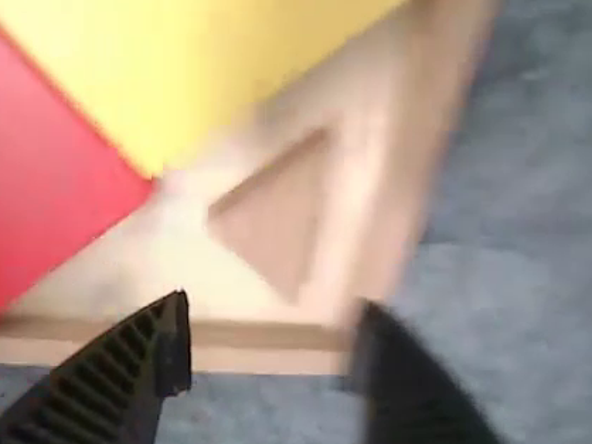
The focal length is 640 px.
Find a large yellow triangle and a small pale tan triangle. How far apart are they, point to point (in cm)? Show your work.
Large yellow triangle: at (166, 30), depth ≈ 12.2 cm
Small pale tan triangle: at (266, 219), depth ≈ 15.5 cm
Offset across the image ≈ 4.1 cm
Depth offset = 15.5 - 12.2 = 3.3 cm
Distance = √(offset across the image² + depth offset²) = √(4.1² + 3.3²) = 5.3 cm
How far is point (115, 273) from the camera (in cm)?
16.4
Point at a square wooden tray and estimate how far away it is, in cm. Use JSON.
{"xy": [377, 109], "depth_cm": 14.0}
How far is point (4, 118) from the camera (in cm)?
13.1
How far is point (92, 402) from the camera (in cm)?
9.6
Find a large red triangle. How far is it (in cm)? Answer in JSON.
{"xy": [27, 180], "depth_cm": 13.9}
